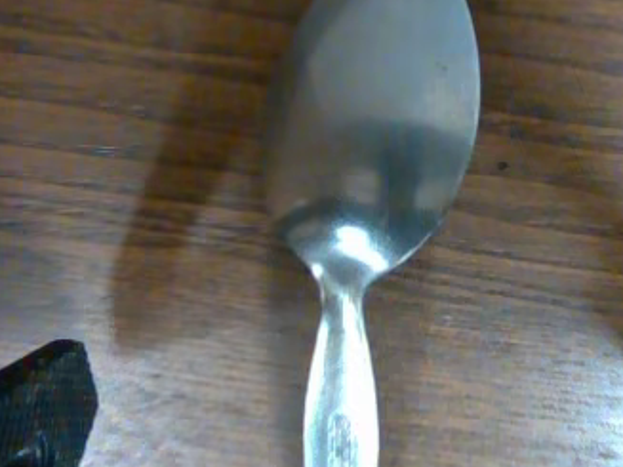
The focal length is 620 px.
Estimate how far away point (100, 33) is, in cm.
8.9
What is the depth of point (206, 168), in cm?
9.4
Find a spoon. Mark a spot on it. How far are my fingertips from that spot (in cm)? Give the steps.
Where the fingertips would meet: at (384, 372), depth ≈ 9.5 cm
Spoon: at (378, 86), depth ≈ 8.4 cm
Ahead = object depth - fingertip depth = 8.4 - 9.5 = -1.1 cm
Right of the fingertips ≈ -0.1 cm
Down from the fingertips ≈ -4.3 cm
Straight-line distance = sqrt(ahead^2 + right^2 + down^2) = sqrt((-1.1)^2 + (-0.1)^2 + (-4.3)^2) = 4.4 cm
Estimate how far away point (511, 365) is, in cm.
10.1
